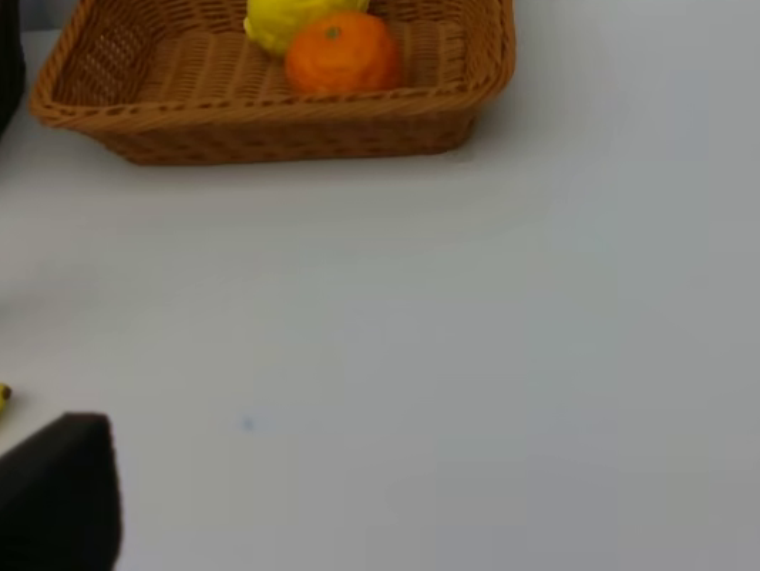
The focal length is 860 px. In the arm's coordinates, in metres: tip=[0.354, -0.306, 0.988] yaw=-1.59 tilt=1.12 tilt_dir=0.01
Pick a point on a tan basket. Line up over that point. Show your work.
Tan basket: pixel (150, 123)
Going straight down, the gripper lands: below the picture
Offset right in the picture ≈ -0.185 m
Offset up in the picture ≈ 0.335 m
Picture right, in the arm's axes = (cos(yaw), sin(yaw)) = (cos(-1.59), sin(-1.59)) = (-0.019, -1.000)
Picture up, in the arm's axes = (-sin(yaw), cos(yaw)) = (1.000, -0.019)
Move = offset right · picture right + offset up · picture up = -0.185 · (-0.019, -1.000) + 0.335 · (1.000, -0.019) = (0.339, 0.179) m
Goal = tip + move = (0.354, -0.306) + (0.339, 0.179) = (0.693, -0.127) m
Distance to move = √(0.339² + 0.179²) = 0.383 m
Lined up before the move (within 0.02 m)? 0.383 ≥ 0.02, so no
